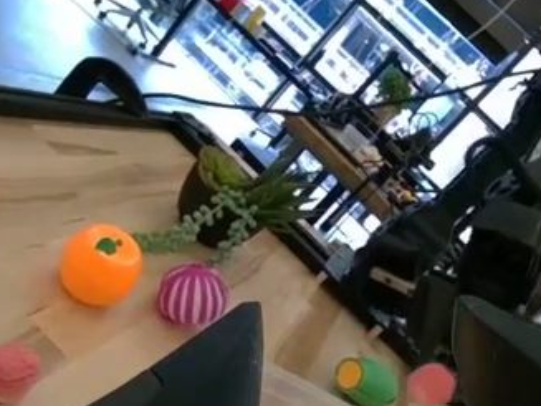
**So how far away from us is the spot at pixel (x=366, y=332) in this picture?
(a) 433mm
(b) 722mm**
b

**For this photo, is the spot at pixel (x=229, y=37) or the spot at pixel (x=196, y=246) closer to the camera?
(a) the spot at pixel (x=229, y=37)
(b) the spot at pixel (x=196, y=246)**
b

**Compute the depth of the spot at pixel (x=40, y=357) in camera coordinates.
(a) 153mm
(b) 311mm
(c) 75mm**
b

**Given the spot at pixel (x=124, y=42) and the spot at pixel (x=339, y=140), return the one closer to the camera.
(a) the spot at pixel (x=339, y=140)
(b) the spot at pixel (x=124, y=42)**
a

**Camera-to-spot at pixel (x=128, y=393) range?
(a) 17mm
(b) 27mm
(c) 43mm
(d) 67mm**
d

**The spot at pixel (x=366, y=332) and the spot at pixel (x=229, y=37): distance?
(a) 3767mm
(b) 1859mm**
a

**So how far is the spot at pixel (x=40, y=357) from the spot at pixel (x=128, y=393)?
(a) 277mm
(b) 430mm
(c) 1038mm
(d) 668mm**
a

